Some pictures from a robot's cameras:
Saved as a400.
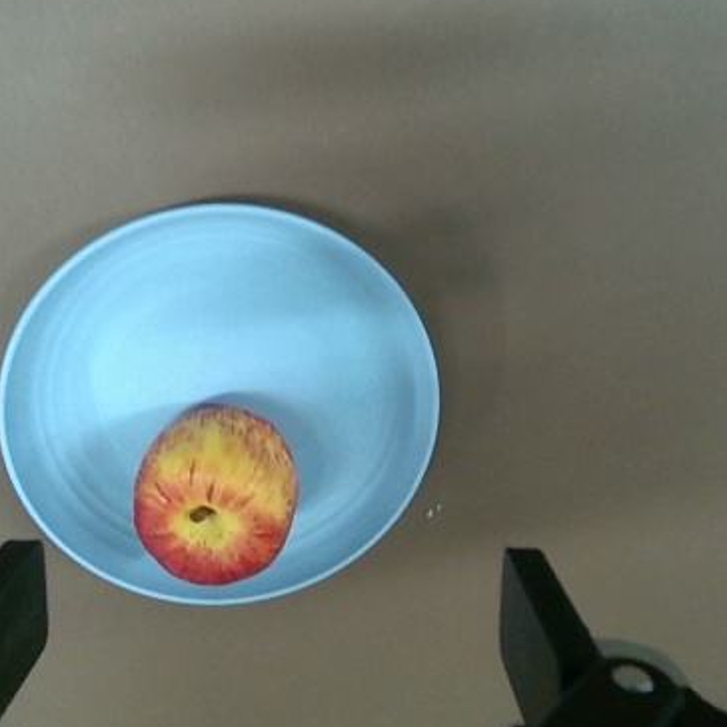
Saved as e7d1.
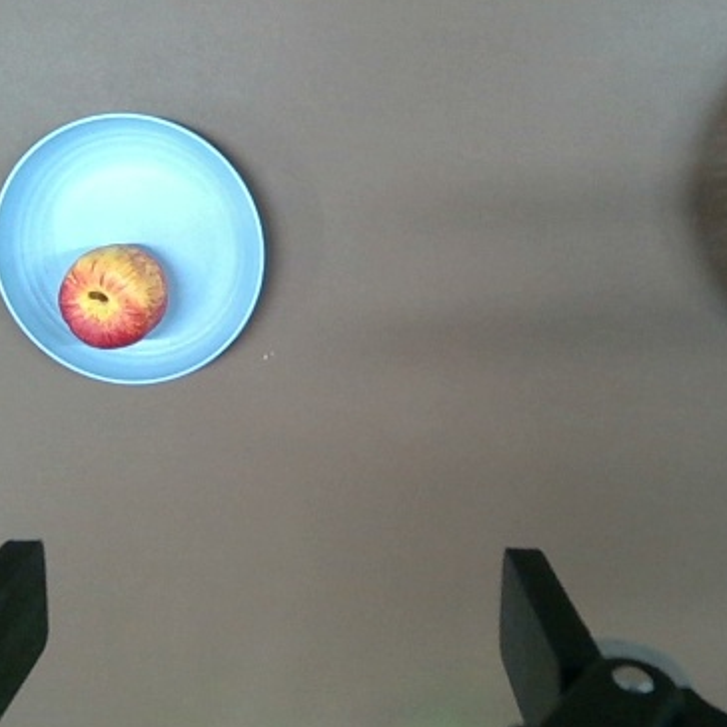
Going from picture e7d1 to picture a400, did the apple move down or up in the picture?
Down.

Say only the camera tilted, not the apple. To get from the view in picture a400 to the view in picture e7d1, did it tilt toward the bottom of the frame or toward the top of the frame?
Toward the bottom of the frame.

